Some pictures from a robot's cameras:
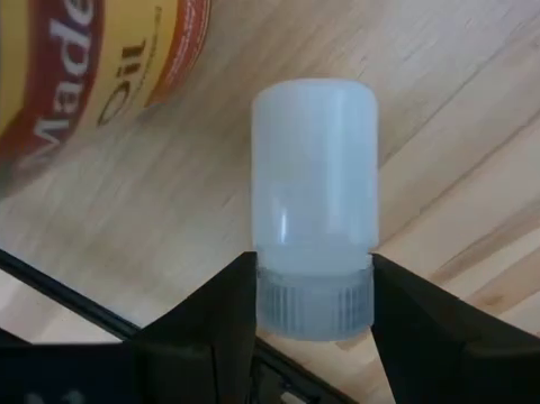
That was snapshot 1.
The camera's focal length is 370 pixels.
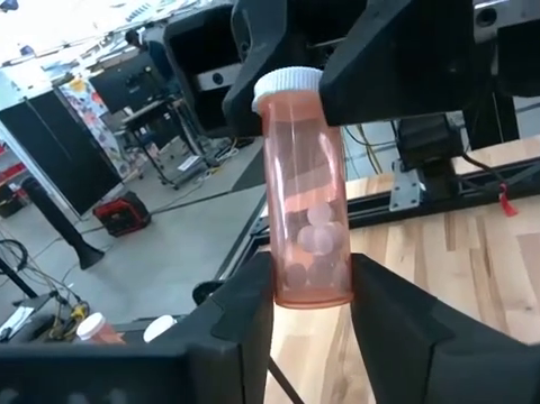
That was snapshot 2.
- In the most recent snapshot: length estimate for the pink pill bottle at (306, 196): 66 mm.
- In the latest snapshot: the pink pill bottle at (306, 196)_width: 22 mm.
